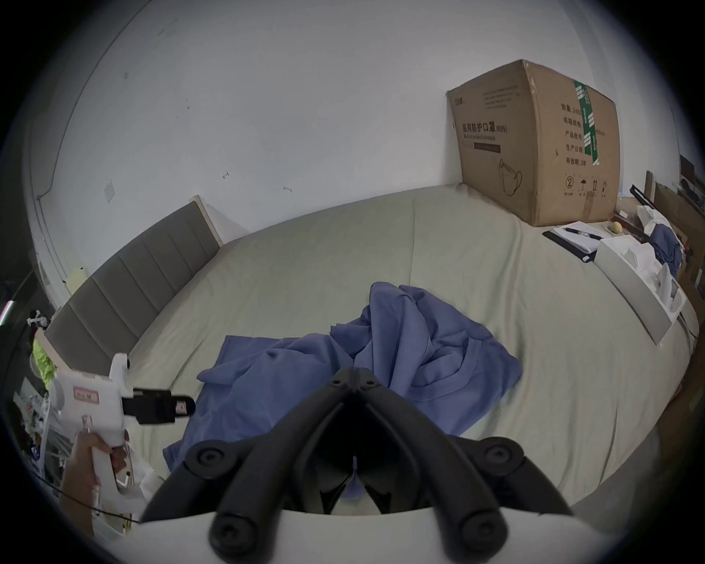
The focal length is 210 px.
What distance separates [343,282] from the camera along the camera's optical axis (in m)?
0.473

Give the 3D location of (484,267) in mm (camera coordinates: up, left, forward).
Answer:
(31, -276, 381)

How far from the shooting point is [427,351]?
0.802 feet

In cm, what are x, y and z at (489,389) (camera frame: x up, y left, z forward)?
(-12.7, -16.3, 19.3)

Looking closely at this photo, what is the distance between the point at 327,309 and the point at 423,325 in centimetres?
21.0

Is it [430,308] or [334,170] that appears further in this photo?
[334,170]

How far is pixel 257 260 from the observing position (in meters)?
0.744

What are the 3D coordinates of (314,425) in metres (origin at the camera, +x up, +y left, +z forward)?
(-0.050, 0.013, 0.062)

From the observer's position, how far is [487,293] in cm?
32.9

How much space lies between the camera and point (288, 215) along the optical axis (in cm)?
112.1

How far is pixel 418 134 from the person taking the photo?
82.8 cm

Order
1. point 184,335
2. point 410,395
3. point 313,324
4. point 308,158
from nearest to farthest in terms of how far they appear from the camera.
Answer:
point 410,395
point 313,324
point 184,335
point 308,158

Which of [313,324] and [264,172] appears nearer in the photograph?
[313,324]

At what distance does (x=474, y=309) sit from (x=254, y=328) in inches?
17.45

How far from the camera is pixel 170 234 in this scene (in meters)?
0.806

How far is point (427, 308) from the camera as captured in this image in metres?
0.302

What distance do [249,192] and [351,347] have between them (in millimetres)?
1127

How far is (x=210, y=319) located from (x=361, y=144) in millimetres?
977

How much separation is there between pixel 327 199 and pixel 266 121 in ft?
1.820

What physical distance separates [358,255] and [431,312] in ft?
1.005

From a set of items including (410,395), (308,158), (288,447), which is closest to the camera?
(288,447)

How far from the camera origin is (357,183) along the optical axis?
100.3 centimetres

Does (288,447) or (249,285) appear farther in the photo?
(249,285)
